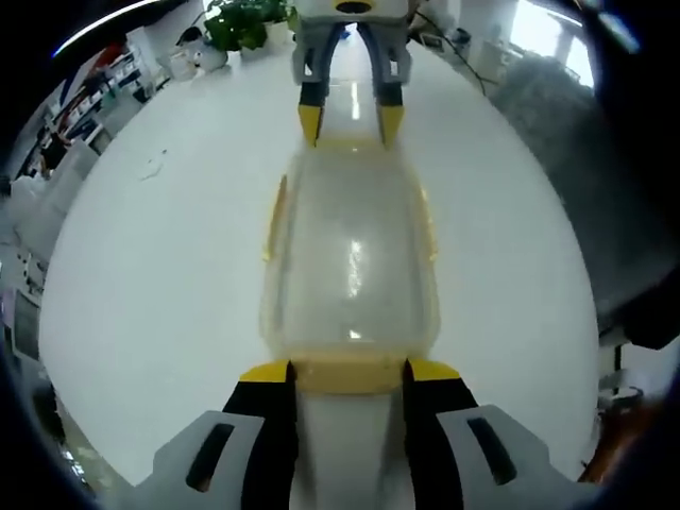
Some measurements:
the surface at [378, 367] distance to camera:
11.6 centimetres
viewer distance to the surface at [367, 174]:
18.7 centimetres
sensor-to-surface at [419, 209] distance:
17.6 centimetres
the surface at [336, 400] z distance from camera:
12.8 centimetres
